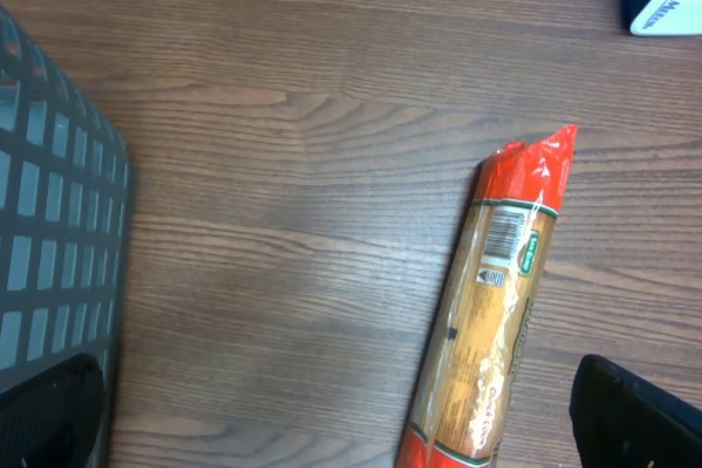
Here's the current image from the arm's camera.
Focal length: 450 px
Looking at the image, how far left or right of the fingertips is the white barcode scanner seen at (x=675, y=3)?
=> 27.6cm to the right
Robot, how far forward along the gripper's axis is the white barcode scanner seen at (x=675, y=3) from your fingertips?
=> approximately 32.5cm
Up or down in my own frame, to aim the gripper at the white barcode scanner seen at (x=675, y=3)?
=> up
